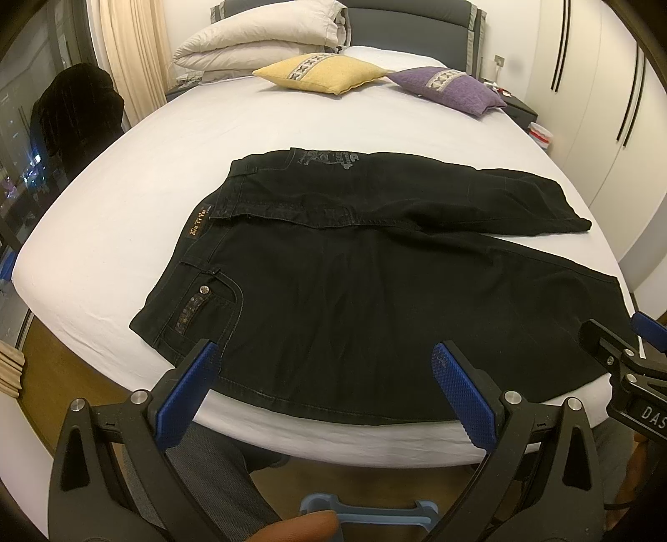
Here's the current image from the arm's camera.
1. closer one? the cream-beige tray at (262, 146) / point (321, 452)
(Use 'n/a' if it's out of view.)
n/a
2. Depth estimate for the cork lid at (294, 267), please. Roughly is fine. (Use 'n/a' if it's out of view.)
n/a
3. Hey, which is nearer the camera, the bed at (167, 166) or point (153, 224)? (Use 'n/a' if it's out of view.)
Point (153, 224)
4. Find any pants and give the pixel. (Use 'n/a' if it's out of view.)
(357, 284)
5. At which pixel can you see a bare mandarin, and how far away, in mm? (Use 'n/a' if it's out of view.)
n/a
